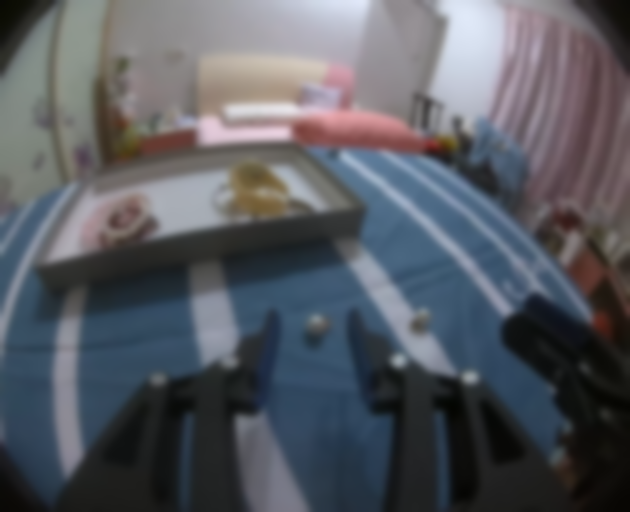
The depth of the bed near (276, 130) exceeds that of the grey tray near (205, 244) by 133 centimeters.
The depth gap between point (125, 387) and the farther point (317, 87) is 171 centimeters.
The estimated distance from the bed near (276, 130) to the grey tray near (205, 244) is 160 centimeters.
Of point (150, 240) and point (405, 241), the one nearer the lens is point (150, 240).
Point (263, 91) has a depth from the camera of 171 centimeters.
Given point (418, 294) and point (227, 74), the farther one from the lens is point (227, 74).
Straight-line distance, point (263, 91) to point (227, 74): 36 centimeters.
